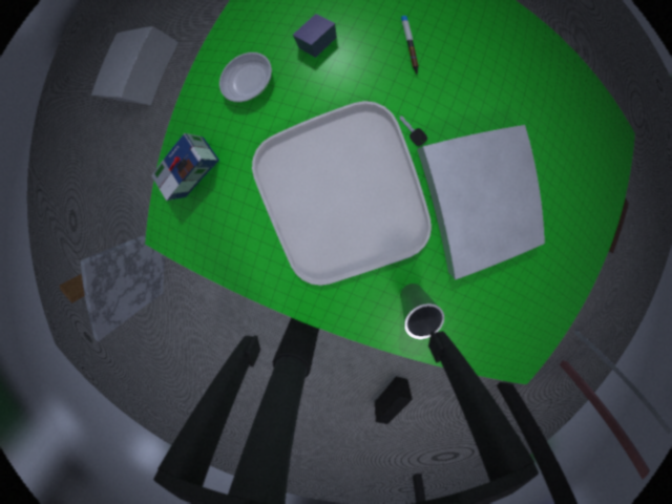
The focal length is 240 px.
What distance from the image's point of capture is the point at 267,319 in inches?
54.99

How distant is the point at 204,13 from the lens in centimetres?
83.2

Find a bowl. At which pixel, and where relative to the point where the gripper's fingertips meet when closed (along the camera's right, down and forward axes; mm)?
(246, 77), offset (-172, -381, 204)

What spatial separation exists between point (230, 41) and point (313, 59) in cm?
19.0

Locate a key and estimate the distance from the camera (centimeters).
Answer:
(416, 133), 36.2 centimeters

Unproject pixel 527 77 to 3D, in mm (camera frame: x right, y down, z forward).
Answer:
(405, -369, 297)

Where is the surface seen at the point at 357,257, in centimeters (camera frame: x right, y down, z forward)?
(3.9, 1.0, 43.3)

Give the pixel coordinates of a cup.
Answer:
(421,316)

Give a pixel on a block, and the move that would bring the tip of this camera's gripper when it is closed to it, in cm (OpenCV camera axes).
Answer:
(315,35), offset (-3.8, -40.9, 13.9)

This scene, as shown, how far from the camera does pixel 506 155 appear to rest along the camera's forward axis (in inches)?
12.82

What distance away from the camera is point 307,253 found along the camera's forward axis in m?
0.44

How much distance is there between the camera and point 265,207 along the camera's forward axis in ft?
1.38

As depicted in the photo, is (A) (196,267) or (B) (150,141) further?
(B) (150,141)

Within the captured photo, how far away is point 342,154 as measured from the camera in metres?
0.38

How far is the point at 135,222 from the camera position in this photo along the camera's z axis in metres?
1.27

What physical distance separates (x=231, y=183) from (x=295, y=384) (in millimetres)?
406

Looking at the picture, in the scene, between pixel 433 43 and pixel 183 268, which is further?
pixel 183 268

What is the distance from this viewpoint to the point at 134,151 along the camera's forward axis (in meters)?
1.13

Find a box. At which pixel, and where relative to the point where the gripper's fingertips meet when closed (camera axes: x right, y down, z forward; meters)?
[484,197], offset (0.249, -0.149, 0.211)

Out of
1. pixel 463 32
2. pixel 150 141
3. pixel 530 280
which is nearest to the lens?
pixel 463 32

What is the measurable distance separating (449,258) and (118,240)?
83.02 inches

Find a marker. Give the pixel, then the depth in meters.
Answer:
(410, 44), 0.304 meters

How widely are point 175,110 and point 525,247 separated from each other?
0.76 metres
